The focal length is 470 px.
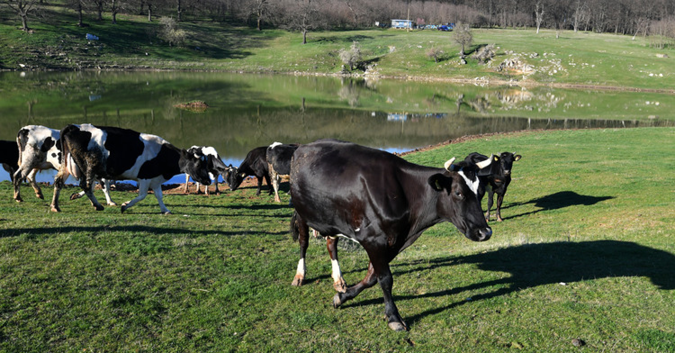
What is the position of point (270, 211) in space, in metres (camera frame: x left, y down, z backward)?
(2.44, 1.29, -17.16)

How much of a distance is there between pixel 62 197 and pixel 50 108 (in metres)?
31.7

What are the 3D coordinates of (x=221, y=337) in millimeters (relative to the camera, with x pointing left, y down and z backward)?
(1645, 2284, -6664)

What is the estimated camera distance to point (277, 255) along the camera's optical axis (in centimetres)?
1045

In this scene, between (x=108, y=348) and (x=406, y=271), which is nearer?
(x=108, y=348)

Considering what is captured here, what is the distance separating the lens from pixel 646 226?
13062mm

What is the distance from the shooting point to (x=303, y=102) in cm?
5647

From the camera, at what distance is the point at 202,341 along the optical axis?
21.4 ft

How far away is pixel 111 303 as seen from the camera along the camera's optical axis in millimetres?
7293

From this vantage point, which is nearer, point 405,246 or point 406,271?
point 405,246

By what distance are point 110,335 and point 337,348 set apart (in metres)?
3.14

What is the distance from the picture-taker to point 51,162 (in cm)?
1498

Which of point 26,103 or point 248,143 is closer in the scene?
point 248,143

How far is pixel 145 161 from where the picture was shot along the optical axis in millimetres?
14414

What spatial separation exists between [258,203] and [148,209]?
4.69 metres

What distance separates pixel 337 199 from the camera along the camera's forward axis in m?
7.75

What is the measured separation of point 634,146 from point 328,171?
1111 inches

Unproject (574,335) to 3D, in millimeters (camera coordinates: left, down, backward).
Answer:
(-3413, 2285, -6762)

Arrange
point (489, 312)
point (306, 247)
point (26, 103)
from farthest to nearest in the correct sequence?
point (26, 103) > point (306, 247) > point (489, 312)

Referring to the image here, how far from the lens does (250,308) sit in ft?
25.0

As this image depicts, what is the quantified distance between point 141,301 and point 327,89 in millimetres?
68005

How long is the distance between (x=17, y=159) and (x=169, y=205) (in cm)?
566

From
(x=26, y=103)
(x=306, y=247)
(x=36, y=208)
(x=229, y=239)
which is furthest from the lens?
(x=26, y=103)
